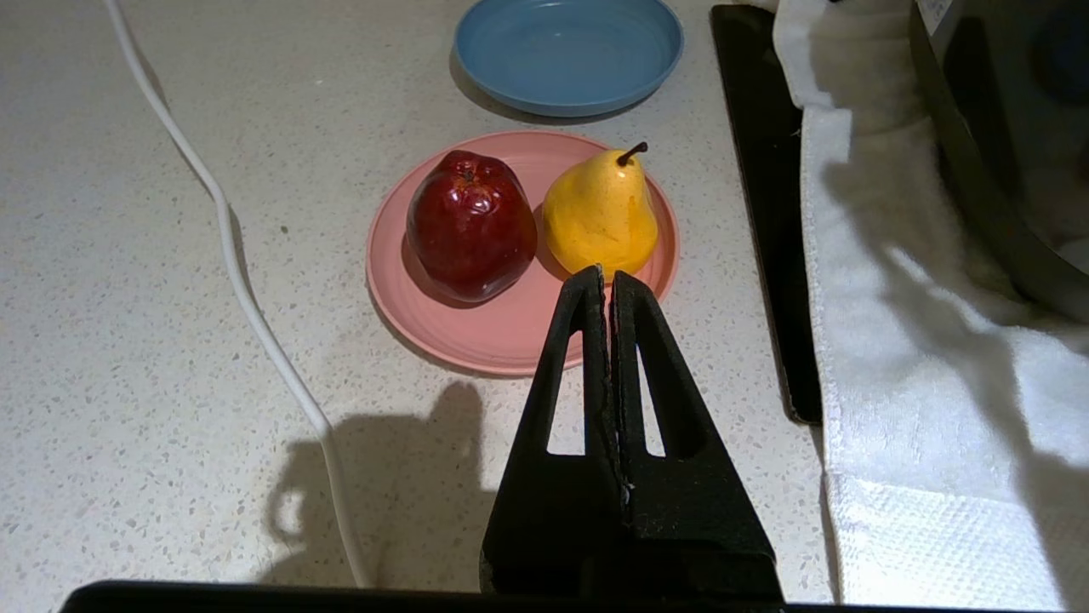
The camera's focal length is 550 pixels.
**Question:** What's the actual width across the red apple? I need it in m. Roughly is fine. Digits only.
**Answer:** 0.06

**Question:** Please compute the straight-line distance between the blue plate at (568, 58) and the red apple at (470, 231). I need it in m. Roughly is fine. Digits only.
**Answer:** 0.26

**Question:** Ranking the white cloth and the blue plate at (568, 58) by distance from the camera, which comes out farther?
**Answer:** blue plate

